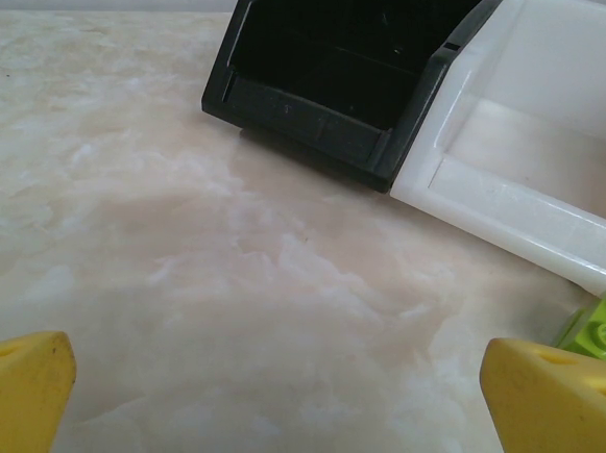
Looking down the gripper's axis, the fingertips are behind the black bin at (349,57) by 30.2 cm.
The TCP, moving up or down in the tool frame to center on the black bin, needs to go 3.3 cm up.
Along where the gripper points, the separation between its tips and the green brick is 4.5 cm.
The TCP must translate sideways to align with the black bin, by 6.1 cm right.
